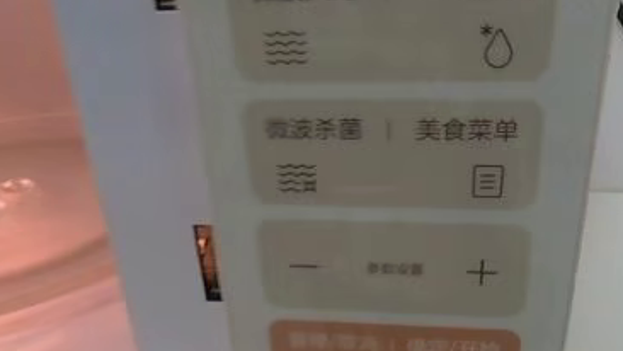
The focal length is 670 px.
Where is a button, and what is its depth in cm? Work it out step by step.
Position in the image: (319, 266)
Opposite edges: (262, 265), (527, 271)
Apparent size = sqrt((527 - 262)^2 + (271 - 265)^2) = 265 px
True size: about 5.8 cm
Depth = focal length * true size / apparent size = 670 * 5.8 / 265 = 14.7 cm
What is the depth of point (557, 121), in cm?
12.5
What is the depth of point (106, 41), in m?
0.13
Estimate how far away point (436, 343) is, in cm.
15.5
